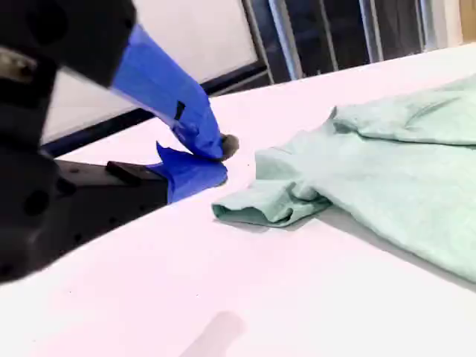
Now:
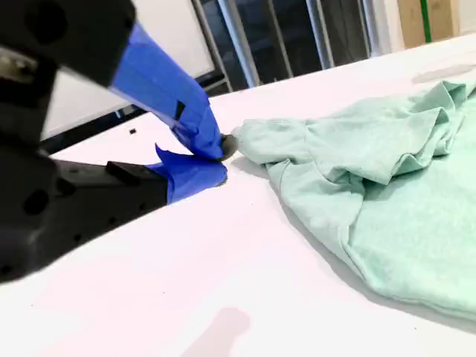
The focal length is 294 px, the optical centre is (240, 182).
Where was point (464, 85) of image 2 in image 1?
out of view
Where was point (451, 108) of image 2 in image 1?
out of view
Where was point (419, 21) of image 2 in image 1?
out of view
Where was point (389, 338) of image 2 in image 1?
out of view
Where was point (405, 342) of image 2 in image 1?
out of view
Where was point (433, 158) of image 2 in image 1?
out of view
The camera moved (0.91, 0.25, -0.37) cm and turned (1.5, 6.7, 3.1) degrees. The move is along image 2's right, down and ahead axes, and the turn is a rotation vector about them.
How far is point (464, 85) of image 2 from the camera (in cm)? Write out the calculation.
Match in image 1: out of view, so can't triangulate
Depth by eye ≈ 17.5 cm
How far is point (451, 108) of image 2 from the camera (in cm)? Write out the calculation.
Match in image 1: out of view, so can't triangulate
Depth by eye ≈ 17.4 cm
